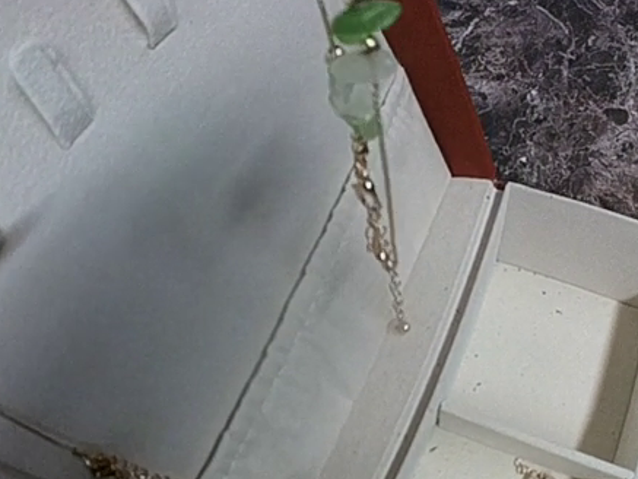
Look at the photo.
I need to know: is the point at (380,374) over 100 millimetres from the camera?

Yep

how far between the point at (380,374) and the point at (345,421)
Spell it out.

Nineteen millimetres

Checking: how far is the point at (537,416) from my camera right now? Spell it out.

One hundred eighty-nine millimetres

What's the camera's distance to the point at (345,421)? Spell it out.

One hundred fifty-one millimetres

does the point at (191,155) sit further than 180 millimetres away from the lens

Nope

